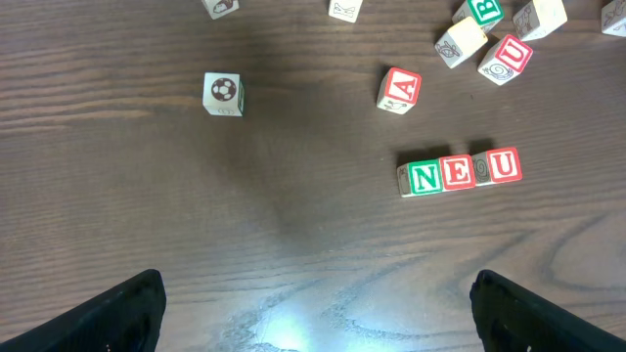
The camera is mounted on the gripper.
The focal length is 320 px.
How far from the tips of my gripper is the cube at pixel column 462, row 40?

Looks like 11.6 inches.

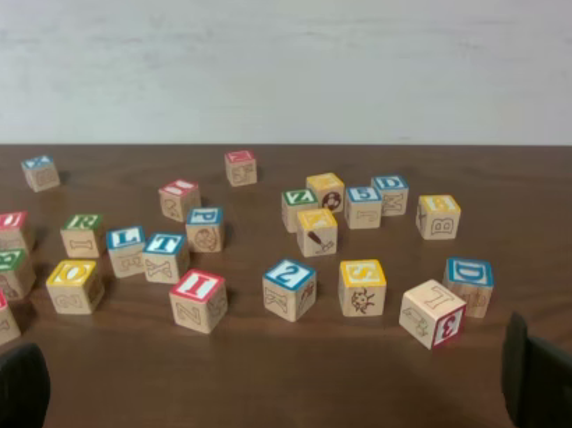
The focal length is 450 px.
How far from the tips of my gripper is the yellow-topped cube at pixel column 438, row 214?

Looks like 13.6 inches.

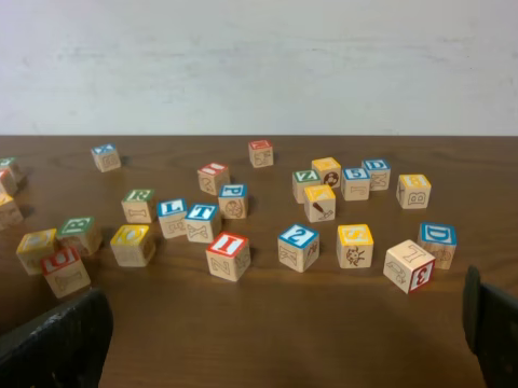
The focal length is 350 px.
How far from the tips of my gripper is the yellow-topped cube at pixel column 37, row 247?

Looks like 13.1 inches.

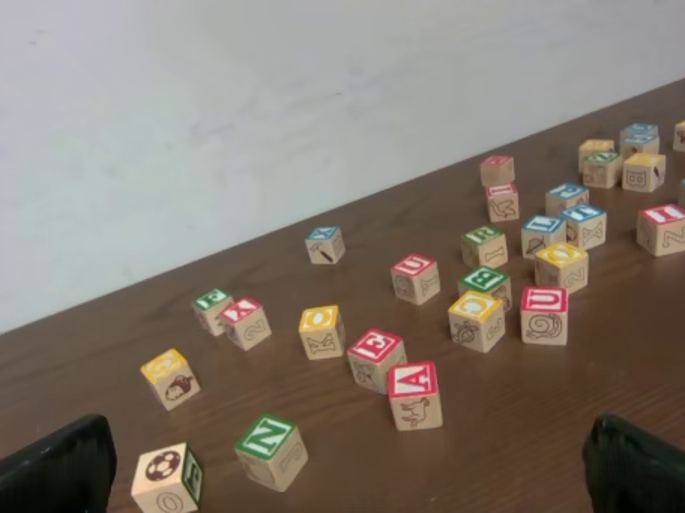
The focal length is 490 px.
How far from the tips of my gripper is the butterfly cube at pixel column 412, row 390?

Looks like 8.4 inches.

